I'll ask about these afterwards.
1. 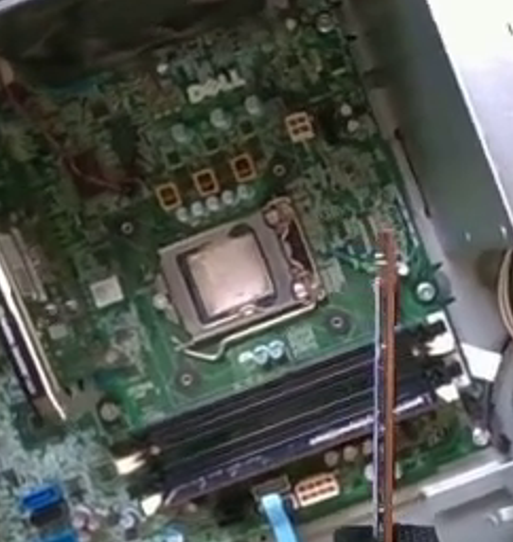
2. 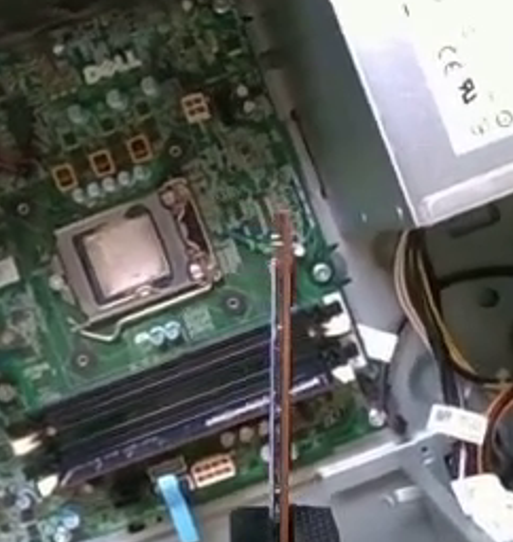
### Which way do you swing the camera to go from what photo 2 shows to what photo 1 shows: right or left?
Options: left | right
left

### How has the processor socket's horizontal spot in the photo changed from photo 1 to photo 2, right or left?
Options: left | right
left

